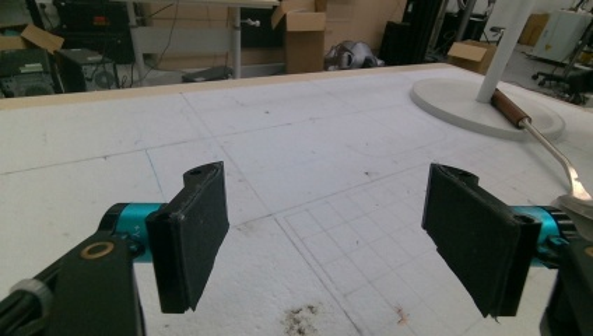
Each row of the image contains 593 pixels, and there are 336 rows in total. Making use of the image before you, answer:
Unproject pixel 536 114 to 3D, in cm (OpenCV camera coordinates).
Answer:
(34.5, -7.6, 43.0)

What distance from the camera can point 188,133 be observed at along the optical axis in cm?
31.1

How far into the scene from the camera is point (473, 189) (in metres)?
0.081

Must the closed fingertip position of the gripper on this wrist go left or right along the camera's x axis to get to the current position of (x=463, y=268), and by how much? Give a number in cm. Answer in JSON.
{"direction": "right", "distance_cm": 3.6}

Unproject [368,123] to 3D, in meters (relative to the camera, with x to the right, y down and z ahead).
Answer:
(0.090, -0.053, 0.373)

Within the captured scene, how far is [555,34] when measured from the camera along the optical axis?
378.4cm

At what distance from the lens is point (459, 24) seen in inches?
131.14

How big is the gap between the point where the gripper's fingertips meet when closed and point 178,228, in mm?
58

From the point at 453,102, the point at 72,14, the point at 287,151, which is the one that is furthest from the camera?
the point at 72,14

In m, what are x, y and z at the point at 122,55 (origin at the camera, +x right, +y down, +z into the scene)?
(-1.346, -0.869, 2.341)

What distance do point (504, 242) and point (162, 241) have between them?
0.251ft

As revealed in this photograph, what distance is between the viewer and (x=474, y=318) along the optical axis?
0.551 ft

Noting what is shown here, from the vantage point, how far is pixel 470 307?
0.570ft

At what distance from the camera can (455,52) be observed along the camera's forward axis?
283.7 cm

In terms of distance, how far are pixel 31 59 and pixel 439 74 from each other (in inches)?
63.49

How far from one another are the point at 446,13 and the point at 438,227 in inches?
162.85

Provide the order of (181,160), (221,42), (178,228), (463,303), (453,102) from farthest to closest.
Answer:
(221,42), (453,102), (181,160), (463,303), (178,228)

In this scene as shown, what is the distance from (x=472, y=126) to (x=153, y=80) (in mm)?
2237

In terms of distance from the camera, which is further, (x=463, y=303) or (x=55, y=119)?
(x=55, y=119)

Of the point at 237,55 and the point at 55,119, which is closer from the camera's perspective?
the point at 55,119

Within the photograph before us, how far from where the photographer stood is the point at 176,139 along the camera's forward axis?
11.73 inches

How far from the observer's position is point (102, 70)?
1.415m

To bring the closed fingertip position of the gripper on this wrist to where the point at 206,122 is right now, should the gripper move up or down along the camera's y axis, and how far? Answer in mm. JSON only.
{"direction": "up", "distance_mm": 56}

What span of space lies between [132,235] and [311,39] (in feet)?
7.688

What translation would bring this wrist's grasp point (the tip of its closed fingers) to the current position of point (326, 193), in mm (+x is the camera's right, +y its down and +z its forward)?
(15, 15, 136)

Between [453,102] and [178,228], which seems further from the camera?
[453,102]

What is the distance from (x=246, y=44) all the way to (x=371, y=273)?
2.588 metres
